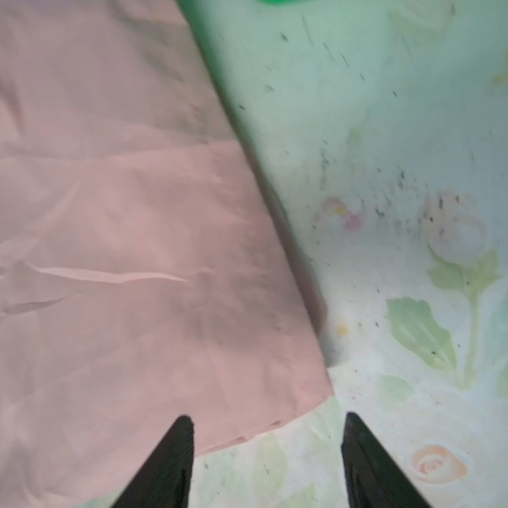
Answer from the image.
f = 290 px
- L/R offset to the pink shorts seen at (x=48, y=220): 5.1 inches to the left
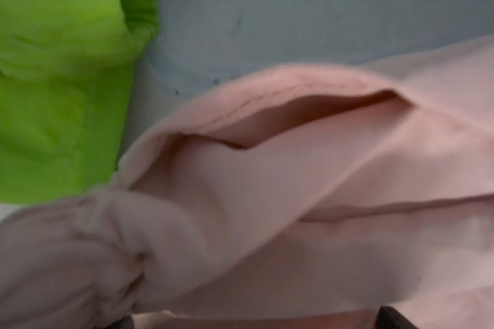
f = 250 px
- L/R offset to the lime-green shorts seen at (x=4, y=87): 3.5 inches to the left
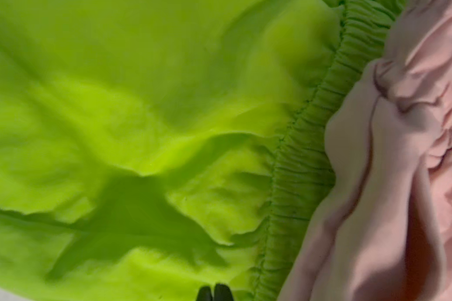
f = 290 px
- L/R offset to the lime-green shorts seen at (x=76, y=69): 2.8 inches to the left
